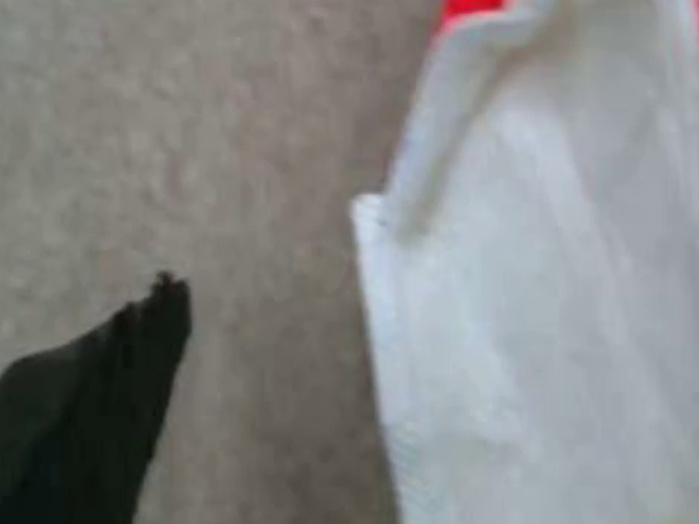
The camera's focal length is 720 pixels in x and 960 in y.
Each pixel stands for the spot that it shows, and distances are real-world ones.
* **Euclidean distance pixel (575,382) to pixel (85,228):** 92 millimetres.
* **closer: pixel (70,188) or pixel (637,131):** Pixel (637,131).
* **pixel (85,228) camera distance:** 141 millimetres.
* **pixel (550,264) distance to camera:** 110 millimetres.
* **pixel (311,435) camera range:** 130 millimetres.
* **pixel (70,188) to pixel (311,435) straight line:** 58 millimetres.
